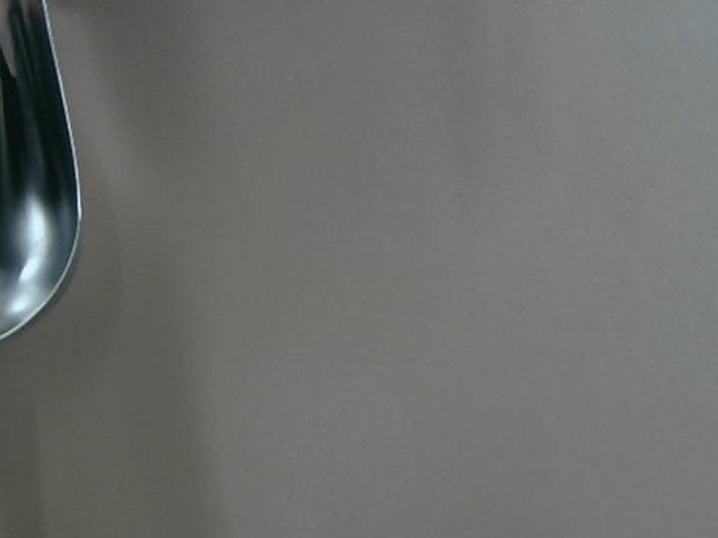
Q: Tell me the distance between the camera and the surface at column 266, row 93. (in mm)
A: 294
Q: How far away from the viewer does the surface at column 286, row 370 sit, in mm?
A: 311
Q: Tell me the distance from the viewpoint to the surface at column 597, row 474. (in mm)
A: 324
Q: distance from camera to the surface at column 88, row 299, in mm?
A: 303
